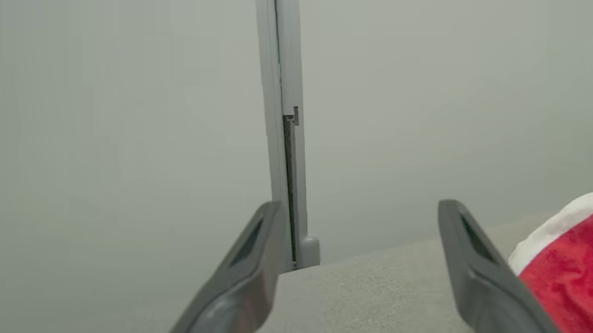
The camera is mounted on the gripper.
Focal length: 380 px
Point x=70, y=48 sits 59 cm from the camera.
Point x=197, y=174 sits 68 cm from the camera.
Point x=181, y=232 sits 69 cm from the camera.
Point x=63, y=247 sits 64 cm from the camera.
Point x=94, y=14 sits 59 cm from the camera.
